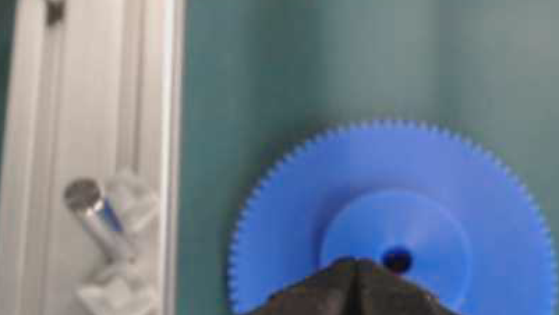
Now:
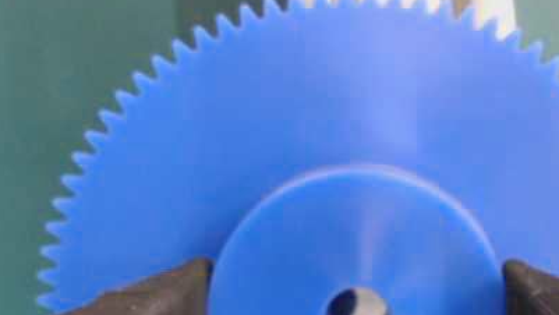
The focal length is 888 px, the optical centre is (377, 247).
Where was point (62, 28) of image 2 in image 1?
out of view
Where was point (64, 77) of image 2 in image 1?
out of view
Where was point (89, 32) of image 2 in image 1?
out of view
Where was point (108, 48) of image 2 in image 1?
out of view
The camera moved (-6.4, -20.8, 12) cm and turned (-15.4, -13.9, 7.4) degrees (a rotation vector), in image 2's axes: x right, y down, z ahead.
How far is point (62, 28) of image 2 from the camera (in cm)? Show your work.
Match in image 1: out of view, so can't triangulate
Depth by eye: about 26.4 cm
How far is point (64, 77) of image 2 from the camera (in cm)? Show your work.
Match in image 1: out of view, so can't triangulate
Depth by eye: about 26.2 cm
